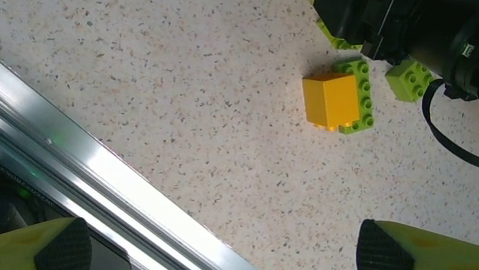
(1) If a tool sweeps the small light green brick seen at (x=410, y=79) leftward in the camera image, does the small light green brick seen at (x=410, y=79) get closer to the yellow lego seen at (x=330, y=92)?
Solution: Yes.
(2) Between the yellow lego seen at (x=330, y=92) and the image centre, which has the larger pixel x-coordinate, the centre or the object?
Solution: The object.
